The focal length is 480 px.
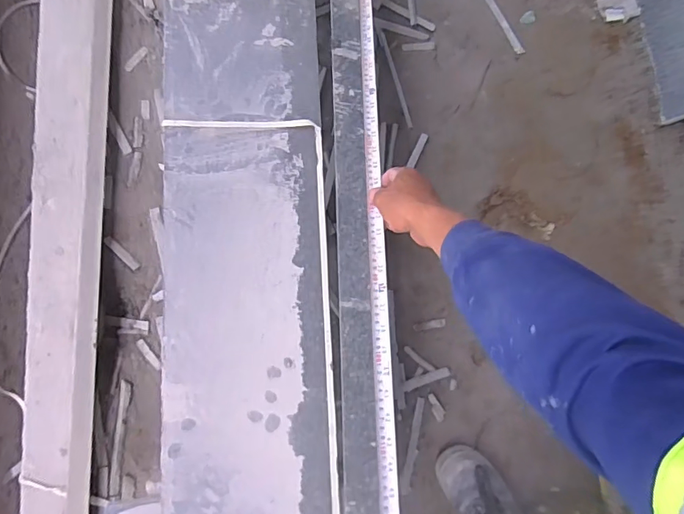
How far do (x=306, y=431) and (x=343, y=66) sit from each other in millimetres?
632

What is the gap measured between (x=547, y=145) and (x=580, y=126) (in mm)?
91

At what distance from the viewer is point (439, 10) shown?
1.103m

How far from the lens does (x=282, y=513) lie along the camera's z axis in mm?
784

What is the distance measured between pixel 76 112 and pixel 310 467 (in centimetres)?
88.0

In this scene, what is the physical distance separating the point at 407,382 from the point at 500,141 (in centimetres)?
58.3

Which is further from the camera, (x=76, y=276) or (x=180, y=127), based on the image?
(x=76, y=276)

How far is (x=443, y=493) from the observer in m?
1.013

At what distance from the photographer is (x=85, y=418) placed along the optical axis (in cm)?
100.9

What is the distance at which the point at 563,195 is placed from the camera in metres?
1.068

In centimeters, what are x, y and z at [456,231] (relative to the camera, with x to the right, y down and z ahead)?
(11.5, -2.6, 46.7)

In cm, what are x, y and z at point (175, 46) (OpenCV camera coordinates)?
(-29.6, -38.1, 87.2)

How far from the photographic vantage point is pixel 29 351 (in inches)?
41.01

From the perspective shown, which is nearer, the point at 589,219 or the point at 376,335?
the point at 376,335

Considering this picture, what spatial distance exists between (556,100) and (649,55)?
262 mm

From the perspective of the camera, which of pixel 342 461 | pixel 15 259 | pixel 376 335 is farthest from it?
pixel 15 259

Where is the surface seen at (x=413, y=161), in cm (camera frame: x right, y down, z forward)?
(16.6, -21.9, 107.5)

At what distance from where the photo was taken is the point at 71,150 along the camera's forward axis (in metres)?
1.077

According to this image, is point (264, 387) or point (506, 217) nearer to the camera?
point (264, 387)

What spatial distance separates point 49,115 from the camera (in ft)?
3.530

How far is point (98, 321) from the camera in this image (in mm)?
1042

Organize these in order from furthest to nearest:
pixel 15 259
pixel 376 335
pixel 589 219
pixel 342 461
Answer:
1. pixel 15 259
2. pixel 589 219
3. pixel 342 461
4. pixel 376 335

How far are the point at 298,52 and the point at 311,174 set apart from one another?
0.232m
